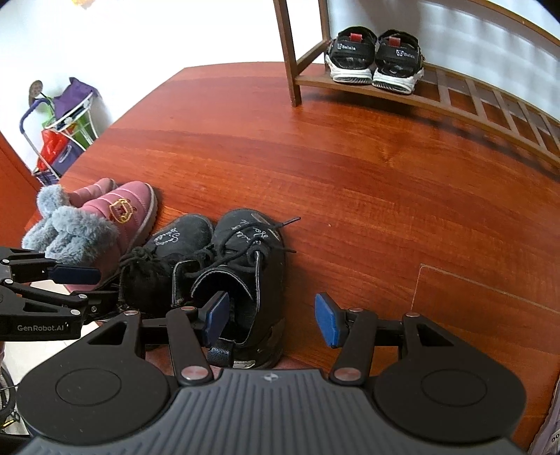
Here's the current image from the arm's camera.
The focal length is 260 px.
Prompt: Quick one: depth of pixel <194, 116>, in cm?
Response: Pixel <194, 116> sits about 50.2 cm away.

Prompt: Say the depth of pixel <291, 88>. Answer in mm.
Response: I'd estimate 408 mm.

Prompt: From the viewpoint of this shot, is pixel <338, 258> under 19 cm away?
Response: no

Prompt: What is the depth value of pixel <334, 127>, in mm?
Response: Close to 395 mm.

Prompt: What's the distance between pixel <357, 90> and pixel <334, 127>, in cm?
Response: Straight line: 7.7 cm.

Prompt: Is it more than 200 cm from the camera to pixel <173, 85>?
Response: no

